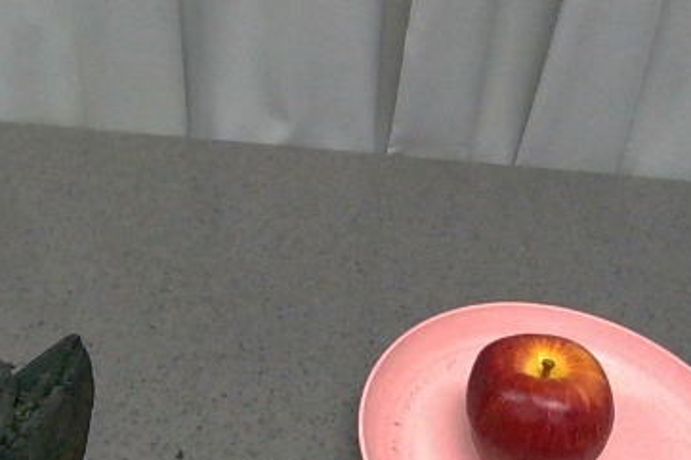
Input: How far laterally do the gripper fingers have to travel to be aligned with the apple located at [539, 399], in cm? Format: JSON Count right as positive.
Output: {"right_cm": 9.5}
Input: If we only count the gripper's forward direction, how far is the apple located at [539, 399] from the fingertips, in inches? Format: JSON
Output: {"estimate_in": 8.3}
